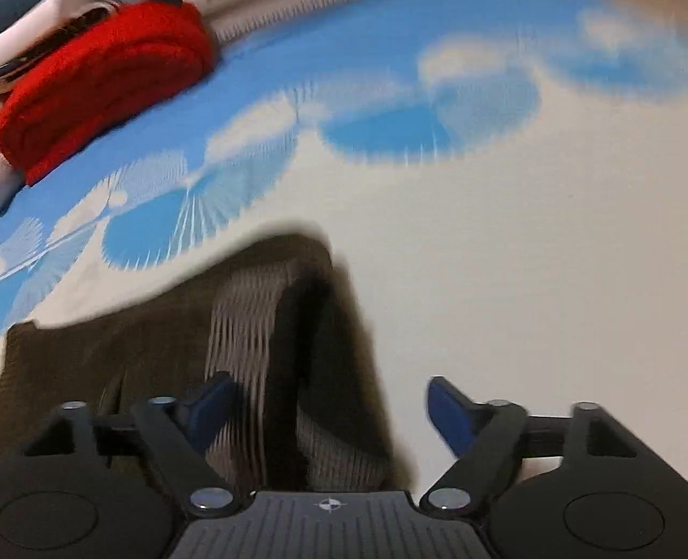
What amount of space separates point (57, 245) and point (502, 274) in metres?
0.568

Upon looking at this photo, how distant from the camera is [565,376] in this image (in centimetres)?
18.6

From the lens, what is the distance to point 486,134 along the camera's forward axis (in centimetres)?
34.5

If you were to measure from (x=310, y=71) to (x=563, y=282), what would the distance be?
53.7 centimetres

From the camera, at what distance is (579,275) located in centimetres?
22.2

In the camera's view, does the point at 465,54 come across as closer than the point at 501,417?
No

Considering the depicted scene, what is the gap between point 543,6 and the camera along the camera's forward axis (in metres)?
0.588

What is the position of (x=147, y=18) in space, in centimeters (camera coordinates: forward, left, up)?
(68.4, 43.2, 58.9)

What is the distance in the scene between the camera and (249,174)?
16.41 inches

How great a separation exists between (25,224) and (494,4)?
1.042m

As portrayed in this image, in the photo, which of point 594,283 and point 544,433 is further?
point 594,283

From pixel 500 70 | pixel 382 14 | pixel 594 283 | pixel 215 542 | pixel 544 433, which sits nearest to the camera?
pixel 215 542

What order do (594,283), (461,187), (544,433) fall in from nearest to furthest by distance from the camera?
(544,433)
(594,283)
(461,187)

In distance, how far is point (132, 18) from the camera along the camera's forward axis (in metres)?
0.678

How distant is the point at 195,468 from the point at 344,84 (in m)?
0.542

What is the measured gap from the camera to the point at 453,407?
103 mm

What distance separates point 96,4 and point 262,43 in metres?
0.439

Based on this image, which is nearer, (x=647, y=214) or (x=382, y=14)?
(x=647, y=214)

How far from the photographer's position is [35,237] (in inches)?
20.93

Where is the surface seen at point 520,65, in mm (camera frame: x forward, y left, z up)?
(430, -227, 275)

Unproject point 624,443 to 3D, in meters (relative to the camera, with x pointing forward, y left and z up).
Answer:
(0.067, -0.062, -0.035)

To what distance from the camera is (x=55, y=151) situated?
2.463 feet
